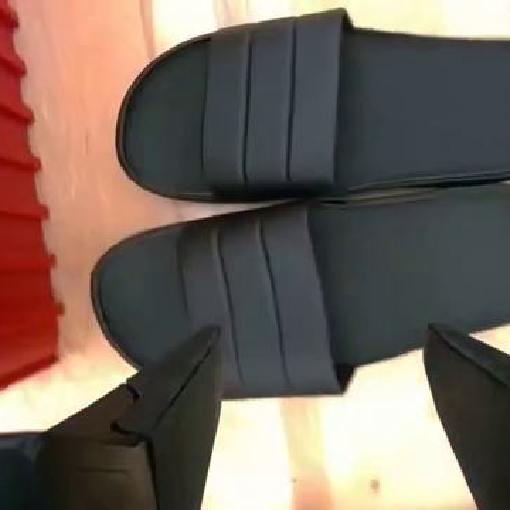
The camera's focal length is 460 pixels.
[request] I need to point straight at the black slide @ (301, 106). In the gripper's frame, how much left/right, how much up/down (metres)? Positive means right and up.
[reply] -0.002, 0.048
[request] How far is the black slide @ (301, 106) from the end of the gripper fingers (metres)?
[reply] 0.176
